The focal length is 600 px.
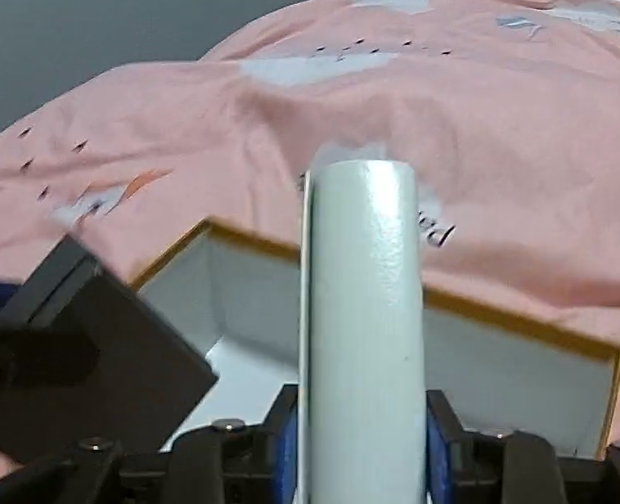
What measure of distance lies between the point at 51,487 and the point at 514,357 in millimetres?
287

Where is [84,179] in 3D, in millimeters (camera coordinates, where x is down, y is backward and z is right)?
(-66, -523, -206)

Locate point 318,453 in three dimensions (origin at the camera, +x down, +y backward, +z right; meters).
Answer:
(0.038, -0.109, 0.001)

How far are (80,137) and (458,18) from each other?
1.705 feet

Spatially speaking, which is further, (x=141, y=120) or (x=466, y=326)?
(x=141, y=120)

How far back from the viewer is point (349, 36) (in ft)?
2.351

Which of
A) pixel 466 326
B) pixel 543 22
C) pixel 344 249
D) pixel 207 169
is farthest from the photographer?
pixel 543 22

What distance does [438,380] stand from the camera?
35.0 cm

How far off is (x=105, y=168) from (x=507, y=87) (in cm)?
37.3

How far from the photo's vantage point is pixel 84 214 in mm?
478

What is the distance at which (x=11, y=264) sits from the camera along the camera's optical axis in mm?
434

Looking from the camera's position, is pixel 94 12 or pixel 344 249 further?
pixel 94 12

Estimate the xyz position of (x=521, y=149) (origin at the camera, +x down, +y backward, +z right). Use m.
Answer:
(-0.084, -0.465, 0.170)

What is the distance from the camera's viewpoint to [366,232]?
122mm

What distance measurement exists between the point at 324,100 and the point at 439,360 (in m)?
0.295

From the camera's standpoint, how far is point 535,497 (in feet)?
0.228

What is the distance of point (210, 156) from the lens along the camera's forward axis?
1.740 feet

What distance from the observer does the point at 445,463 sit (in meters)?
0.093

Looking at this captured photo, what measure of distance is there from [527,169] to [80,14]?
3.500ft

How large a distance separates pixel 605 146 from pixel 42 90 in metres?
1.130

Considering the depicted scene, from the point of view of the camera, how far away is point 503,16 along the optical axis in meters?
0.767

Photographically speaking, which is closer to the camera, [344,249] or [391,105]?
[344,249]

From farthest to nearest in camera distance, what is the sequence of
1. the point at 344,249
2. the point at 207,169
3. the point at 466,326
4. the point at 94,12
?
the point at 94,12 → the point at 207,169 → the point at 466,326 → the point at 344,249
